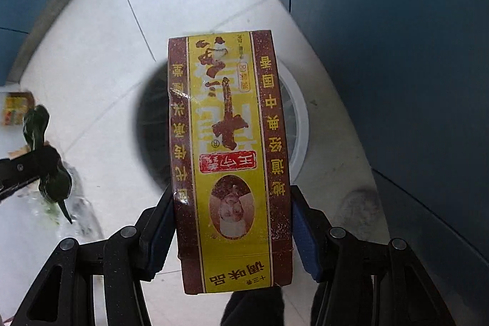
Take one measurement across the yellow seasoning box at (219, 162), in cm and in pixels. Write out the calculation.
Real span ~ 5.4 cm
Opposite edges: (171, 166), (287, 157)
Apparent span = sqrt((287 - 171)**2 + (166 - 157)**2) = 116 px
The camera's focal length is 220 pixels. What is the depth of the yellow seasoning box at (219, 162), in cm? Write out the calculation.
Depth = focal length * real span / apparent span = 220 * 5.4 / 116 = 10.2 cm
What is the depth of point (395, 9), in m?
0.102
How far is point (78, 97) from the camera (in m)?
0.656
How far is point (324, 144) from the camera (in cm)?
48.9
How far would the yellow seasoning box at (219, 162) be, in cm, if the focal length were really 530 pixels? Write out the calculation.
Depth = focal length * real span / apparent span = 530 * 5.4 / 116 = 24.7 cm
